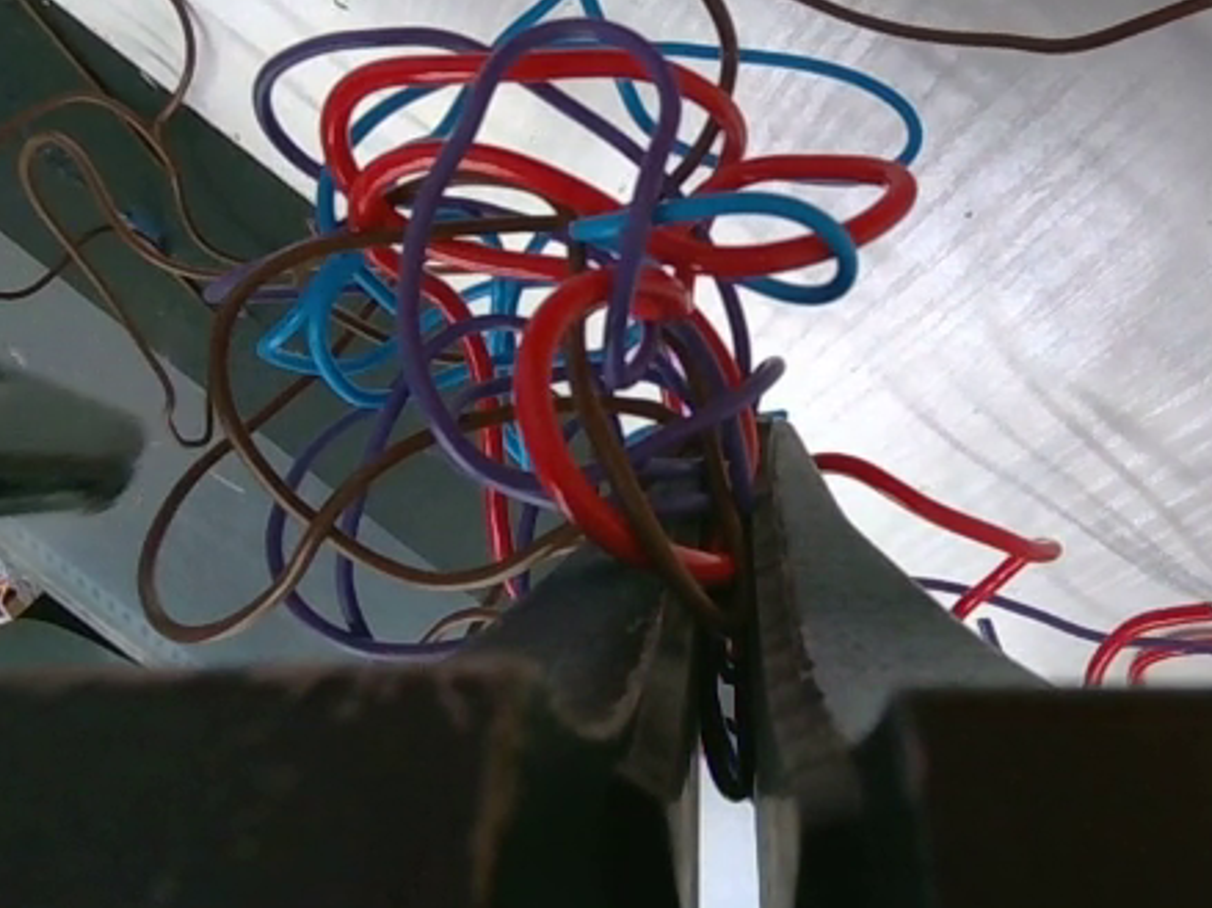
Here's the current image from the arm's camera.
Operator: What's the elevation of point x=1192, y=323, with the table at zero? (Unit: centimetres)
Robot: ~0.0 centimeters
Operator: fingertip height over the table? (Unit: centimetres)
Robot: ~5.8 centimeters
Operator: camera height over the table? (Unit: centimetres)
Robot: ~14.0 centimeters
